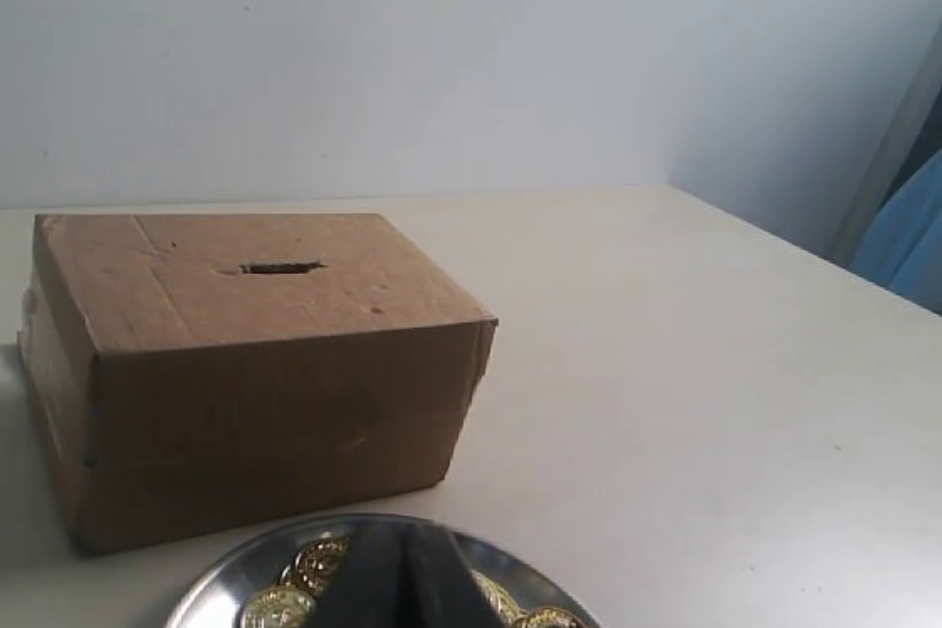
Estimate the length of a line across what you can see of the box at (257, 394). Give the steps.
Real span: about 16.6 cm
Edges: (257, 215), (257, 519)
Apparent span = 519 - 215 = 304 px
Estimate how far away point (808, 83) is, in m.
1.20
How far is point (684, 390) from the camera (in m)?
0.62
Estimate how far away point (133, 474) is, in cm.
34.5
